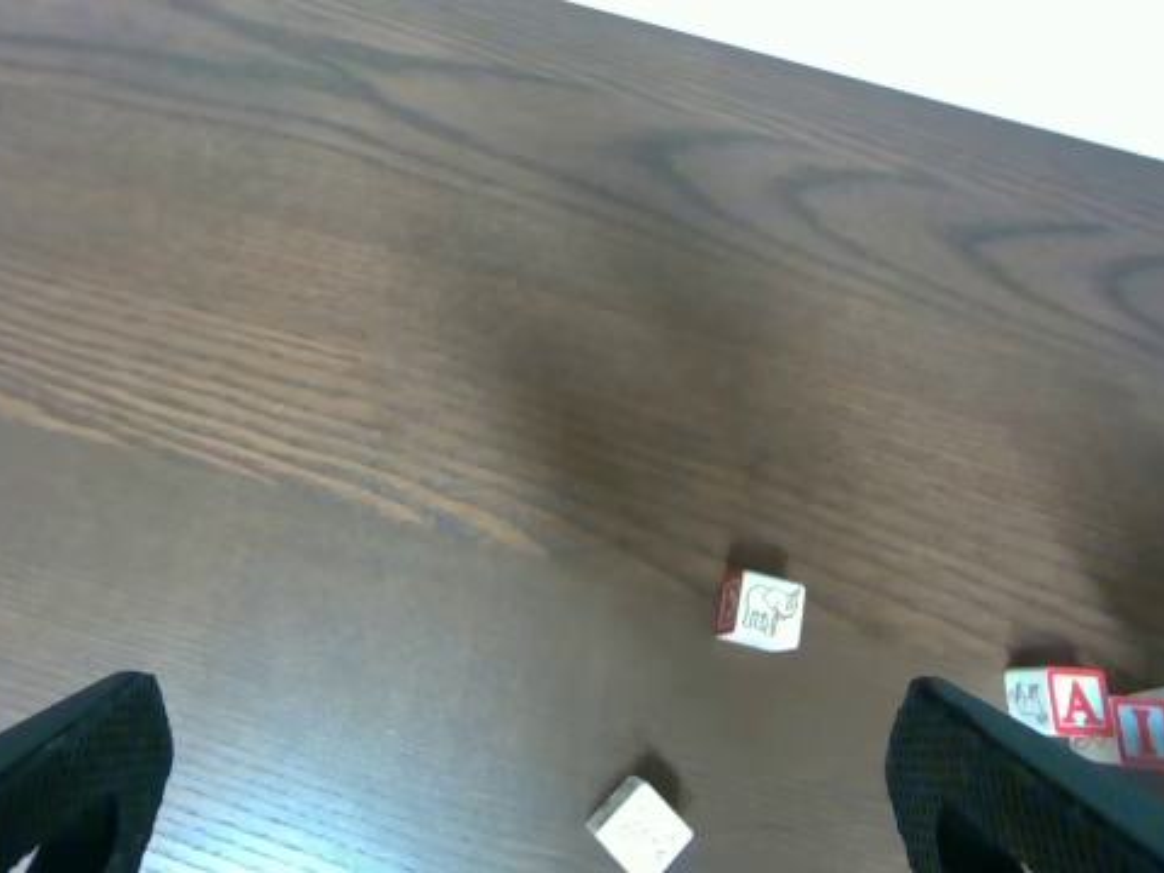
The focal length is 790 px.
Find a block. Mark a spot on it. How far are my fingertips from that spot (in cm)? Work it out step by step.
Where the fingertips would meet: pixel (513, 716), depth ≈ 9.5 cm
Block: pixel (762, 597), depth ≈ 36.3 cm
Forward = object depth - fingertip depth = 36.3 - 9.5 = 26.8 cm
Right of the fingertips ≈ 11.2 cm
Down from the fingertips ≈ 4.0 cm
Total distance = √(forward² + right² + down²) = √(26.8² + 11.2² + 4.0²) = 29.3 cm
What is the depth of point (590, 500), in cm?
40.1
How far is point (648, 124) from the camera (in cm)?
47.8
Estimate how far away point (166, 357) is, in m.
0.40
